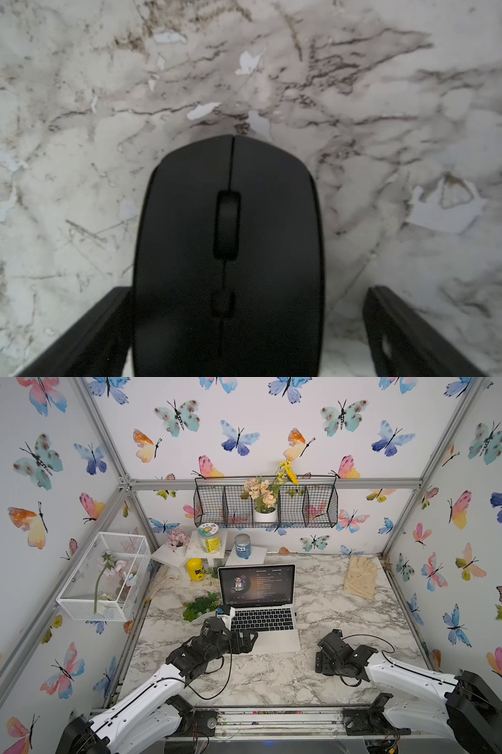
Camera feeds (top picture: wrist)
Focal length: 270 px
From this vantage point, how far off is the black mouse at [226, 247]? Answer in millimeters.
78 mm.
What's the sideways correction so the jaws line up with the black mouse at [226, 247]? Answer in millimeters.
Left: 10 mm.
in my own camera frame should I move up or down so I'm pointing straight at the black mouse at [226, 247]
Up.
